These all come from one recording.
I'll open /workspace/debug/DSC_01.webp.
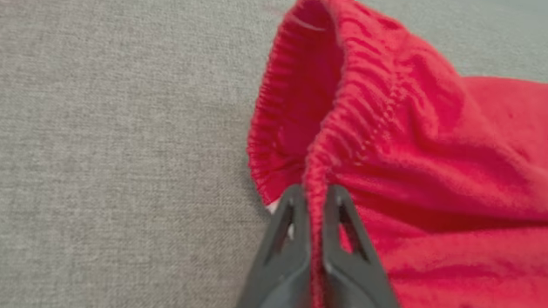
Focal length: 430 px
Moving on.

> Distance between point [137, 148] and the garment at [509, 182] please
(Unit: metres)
0.126
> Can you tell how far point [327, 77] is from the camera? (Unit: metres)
0.137
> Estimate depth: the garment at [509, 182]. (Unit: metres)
0.130
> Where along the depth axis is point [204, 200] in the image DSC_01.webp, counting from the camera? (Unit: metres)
0.149
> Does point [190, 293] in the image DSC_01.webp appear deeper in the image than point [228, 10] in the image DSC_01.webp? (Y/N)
N.
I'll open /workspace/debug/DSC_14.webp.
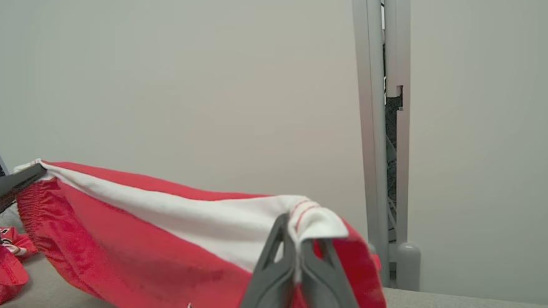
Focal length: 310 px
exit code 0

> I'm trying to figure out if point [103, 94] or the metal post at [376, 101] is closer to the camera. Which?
metal post at [376, 101]
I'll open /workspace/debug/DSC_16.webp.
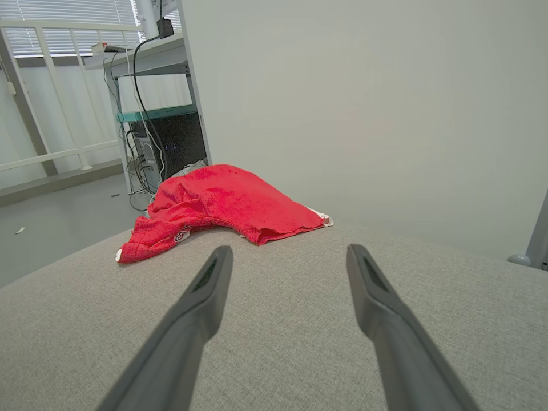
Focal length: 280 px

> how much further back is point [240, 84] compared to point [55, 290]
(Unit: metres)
0.502
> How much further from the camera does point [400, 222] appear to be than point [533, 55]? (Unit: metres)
0.232
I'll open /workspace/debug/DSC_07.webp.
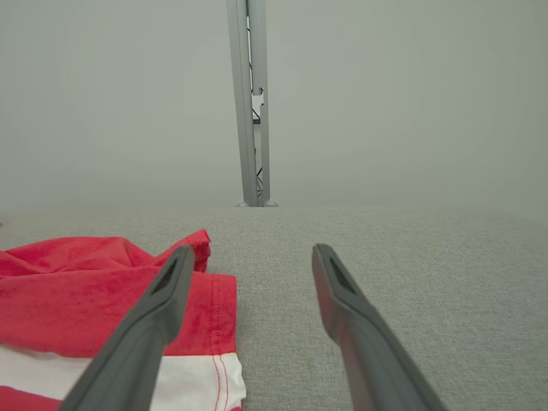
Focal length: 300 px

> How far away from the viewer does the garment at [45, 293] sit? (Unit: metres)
0.191
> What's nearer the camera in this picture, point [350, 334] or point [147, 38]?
point [350, 334]
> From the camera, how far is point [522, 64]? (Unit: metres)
0.586
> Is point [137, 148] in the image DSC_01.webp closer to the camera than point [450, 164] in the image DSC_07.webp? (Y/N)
Y.
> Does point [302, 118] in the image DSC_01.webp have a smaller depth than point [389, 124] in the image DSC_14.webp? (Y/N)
Y.
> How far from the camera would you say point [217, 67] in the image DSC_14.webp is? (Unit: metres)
0.529
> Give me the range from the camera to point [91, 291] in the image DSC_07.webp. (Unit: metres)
0.192
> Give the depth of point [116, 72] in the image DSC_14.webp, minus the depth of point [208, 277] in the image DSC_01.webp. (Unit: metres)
0.485
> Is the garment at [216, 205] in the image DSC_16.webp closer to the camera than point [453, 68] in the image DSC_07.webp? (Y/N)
Y.
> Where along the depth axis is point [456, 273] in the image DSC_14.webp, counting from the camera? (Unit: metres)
0.466
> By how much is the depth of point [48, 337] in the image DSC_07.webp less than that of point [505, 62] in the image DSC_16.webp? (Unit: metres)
0.291
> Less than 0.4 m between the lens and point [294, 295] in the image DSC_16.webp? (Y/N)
Y.
